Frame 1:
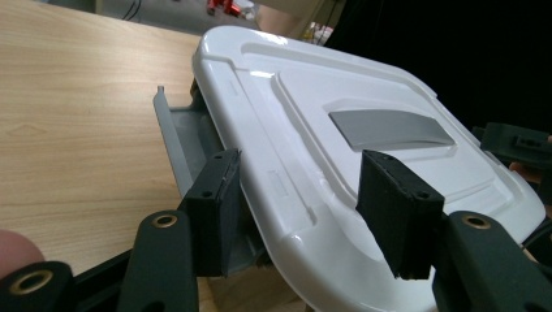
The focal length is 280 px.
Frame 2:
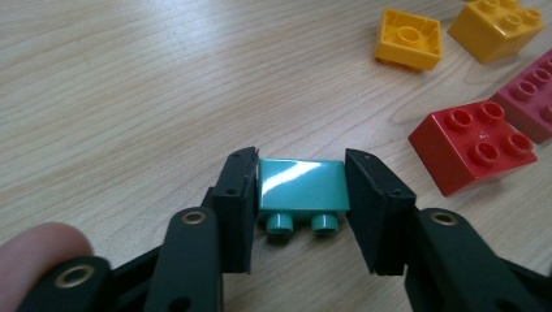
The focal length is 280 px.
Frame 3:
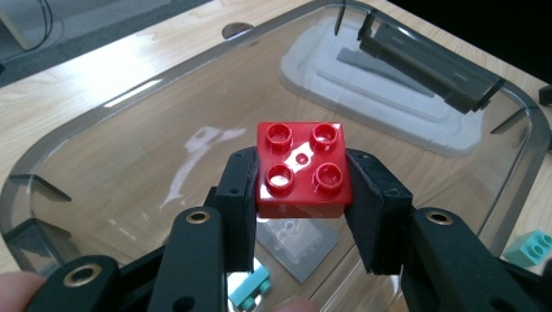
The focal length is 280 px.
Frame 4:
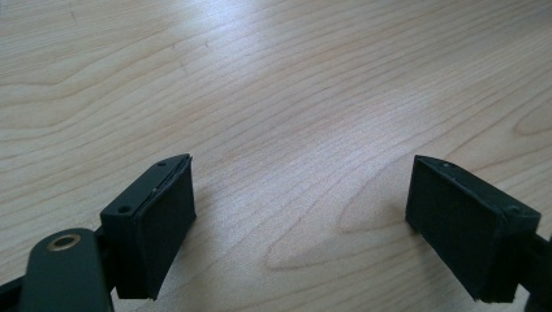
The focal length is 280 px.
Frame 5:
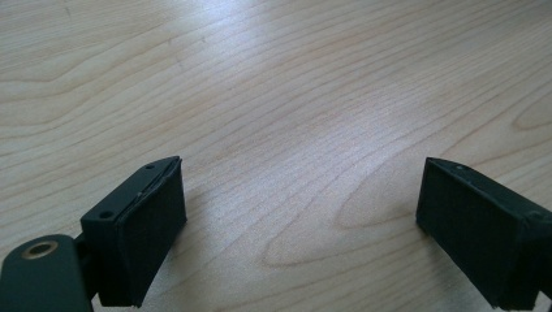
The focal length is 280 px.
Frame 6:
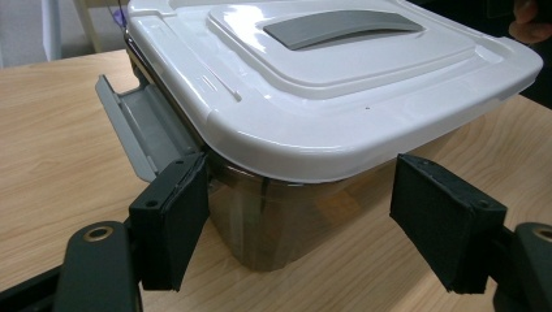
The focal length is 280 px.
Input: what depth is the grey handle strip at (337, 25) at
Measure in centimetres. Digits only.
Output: 18.0
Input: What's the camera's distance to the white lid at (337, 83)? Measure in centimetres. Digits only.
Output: 12.9
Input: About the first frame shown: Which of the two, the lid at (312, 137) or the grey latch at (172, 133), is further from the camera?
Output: lid
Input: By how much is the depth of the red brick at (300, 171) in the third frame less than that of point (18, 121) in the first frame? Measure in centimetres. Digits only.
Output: 11.0
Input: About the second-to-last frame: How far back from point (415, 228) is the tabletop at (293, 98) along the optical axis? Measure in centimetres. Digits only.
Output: 2.7
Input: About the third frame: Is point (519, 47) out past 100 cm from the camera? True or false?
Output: False
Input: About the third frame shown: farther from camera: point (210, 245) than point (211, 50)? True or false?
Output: False
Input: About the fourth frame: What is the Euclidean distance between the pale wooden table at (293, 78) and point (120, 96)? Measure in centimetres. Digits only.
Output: 8.0
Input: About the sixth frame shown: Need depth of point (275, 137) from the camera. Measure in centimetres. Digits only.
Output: 10.8
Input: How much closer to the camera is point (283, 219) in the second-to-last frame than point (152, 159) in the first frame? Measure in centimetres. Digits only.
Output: 14.0
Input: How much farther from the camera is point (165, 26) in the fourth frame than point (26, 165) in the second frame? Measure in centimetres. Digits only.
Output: 4.1
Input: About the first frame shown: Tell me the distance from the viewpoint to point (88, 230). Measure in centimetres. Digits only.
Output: 18.3
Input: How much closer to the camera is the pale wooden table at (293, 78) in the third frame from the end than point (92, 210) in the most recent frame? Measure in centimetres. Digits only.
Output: 8.3
